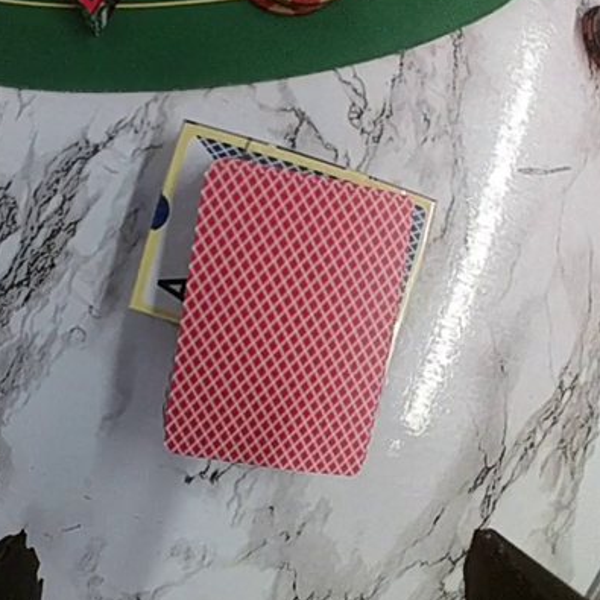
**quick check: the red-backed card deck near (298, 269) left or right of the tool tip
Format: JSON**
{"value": "right"}

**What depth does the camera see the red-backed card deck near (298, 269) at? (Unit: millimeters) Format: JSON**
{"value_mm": 148}

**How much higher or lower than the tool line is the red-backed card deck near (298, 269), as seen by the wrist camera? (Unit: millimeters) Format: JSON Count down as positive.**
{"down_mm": -34}

